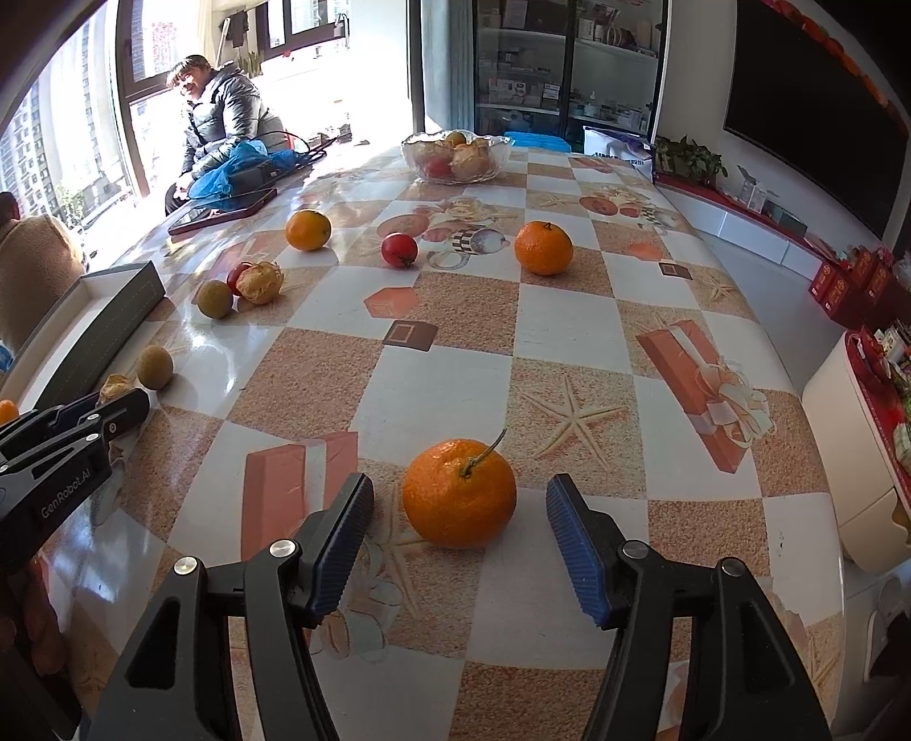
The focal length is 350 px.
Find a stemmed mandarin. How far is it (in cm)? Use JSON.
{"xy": [459, 502], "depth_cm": 9.6}
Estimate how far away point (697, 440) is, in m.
0.135
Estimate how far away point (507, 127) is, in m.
1.412
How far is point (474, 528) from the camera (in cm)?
9.7
